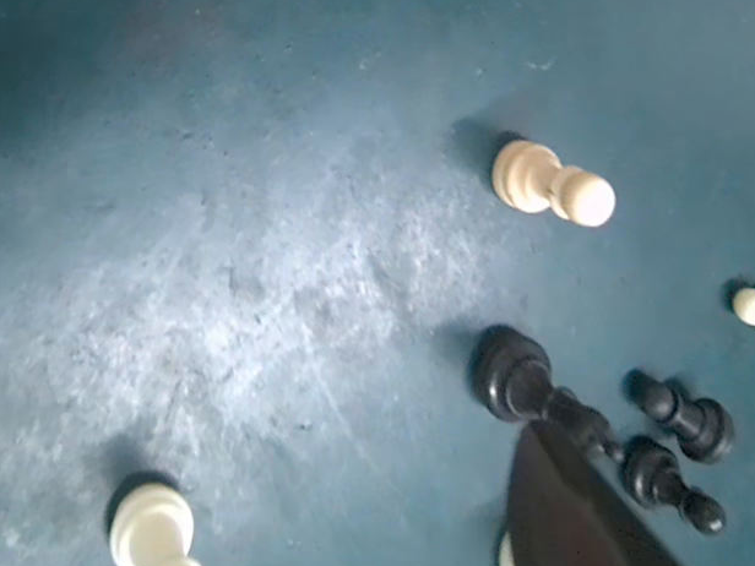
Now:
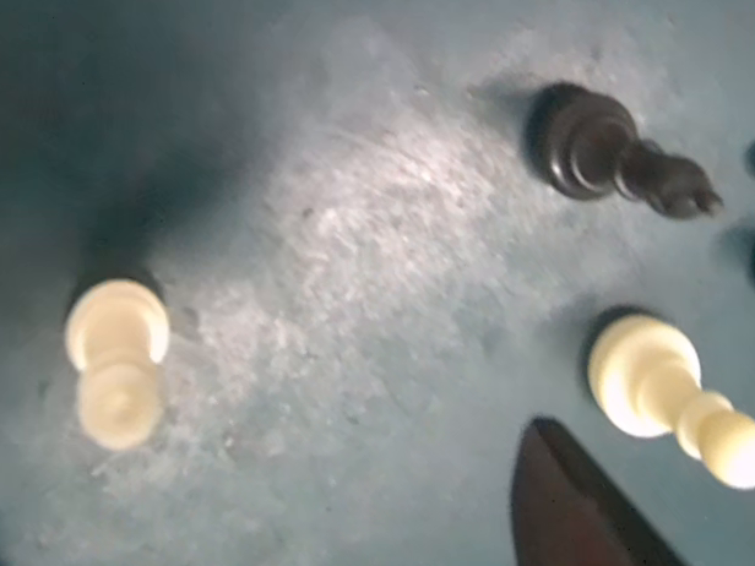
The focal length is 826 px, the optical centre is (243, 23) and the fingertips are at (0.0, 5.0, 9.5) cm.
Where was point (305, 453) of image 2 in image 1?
out of view
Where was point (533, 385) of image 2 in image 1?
out of view
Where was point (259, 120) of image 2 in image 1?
[274, 351]
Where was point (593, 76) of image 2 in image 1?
[521, 321]
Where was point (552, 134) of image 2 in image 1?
[492, 370]
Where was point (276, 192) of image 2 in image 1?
[283, 410]
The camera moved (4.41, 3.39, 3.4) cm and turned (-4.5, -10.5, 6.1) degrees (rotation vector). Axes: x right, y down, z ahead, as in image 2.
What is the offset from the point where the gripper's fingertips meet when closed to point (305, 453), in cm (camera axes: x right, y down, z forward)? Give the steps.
Match in image 1: out of view, so can't triangulate
Depth by eye ≈ 15.3 cm
Right of the camera ≈ 1.2 cm
Down from the camera ≈ 7.5 cm
Offset = (right, down, depth) - fingertips = (1.2, 7.5, 15.3) - (0.0, 5.0, 9.5) = (1.2, 2.5, 5.8) cm
If I closed now, would that point be between the fingertips? no
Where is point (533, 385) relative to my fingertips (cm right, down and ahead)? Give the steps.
Match in image 1: out of view, so can't triangulate
Depth by eye ≈ 15.9 cm
Right of the camera ≈ 5.6 cm
Down from the camera ≈ 6.5 cm
Offset = (right, down, depth) - fingertips = (5.6, 6.5, 15.9) - (0.0, 5.0, 9.5) = (5.6, 1.5, 6.4) cm
If I closed now, would that point be between the fingertips? no
